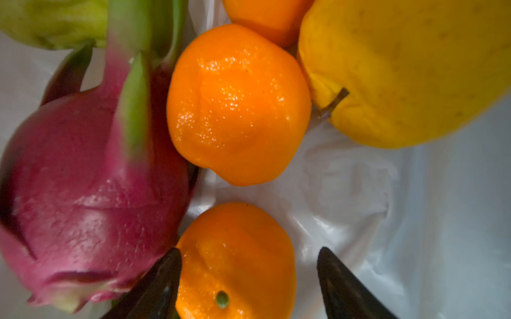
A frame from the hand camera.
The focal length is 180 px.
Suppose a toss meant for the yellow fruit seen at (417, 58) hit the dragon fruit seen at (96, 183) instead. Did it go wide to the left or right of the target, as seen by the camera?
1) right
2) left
2)
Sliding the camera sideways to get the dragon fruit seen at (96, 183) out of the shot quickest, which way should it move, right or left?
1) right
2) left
1)
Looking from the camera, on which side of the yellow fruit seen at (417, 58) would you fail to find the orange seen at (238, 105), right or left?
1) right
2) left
1)
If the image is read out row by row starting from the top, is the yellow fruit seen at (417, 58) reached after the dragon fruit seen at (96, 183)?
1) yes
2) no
2)
